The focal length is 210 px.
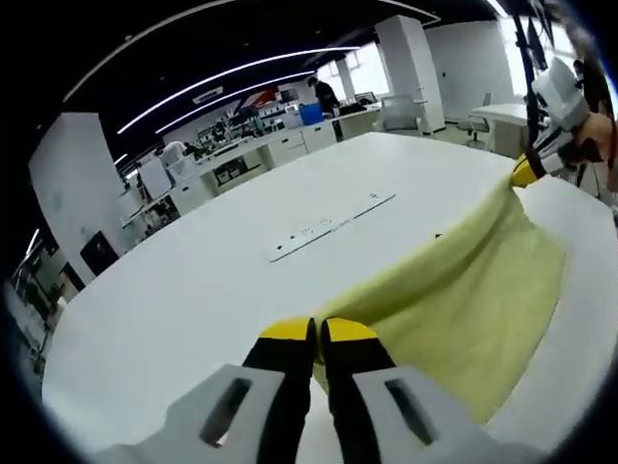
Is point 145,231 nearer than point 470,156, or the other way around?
point 470,156

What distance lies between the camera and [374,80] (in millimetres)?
4033

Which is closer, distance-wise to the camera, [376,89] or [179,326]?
[179,326]

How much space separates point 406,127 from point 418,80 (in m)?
1.782

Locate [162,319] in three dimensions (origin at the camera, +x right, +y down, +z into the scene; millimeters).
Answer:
(-306, 181, 332)

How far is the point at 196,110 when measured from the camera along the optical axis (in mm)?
4627

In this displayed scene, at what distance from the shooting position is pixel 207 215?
0.697m

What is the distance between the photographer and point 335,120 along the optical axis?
2188mm

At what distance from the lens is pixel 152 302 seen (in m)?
0.392

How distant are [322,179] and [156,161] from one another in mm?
1982

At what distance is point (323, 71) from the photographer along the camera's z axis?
16.841 feet

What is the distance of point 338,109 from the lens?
2247mm

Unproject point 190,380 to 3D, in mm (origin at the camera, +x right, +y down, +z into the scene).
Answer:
(-170, 210, 206)

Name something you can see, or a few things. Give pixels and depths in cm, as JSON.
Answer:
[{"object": "white round table", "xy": [186, 284], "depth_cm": 40.9}]

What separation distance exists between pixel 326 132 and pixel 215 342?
93.33 inches

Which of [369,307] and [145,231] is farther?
[145,231]

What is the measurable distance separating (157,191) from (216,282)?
201.8cm

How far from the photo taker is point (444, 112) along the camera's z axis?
3383mm
